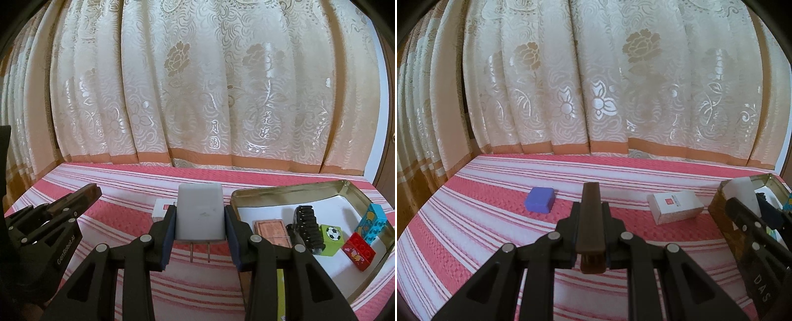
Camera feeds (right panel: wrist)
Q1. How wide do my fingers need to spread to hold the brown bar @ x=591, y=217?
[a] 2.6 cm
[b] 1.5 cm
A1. b

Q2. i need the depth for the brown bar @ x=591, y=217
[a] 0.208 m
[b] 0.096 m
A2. b

